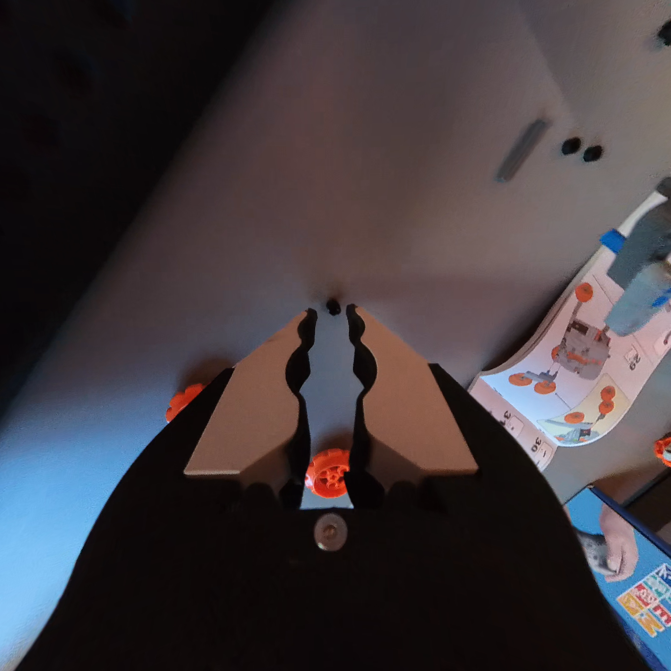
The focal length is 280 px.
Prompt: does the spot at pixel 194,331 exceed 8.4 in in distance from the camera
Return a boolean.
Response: false

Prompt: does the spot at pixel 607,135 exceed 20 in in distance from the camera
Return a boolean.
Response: false

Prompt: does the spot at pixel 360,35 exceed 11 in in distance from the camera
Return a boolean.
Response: false

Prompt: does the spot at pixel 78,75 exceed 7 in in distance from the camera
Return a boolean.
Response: false

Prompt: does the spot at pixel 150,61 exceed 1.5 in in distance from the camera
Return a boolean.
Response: true

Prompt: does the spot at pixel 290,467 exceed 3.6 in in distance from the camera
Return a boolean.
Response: false

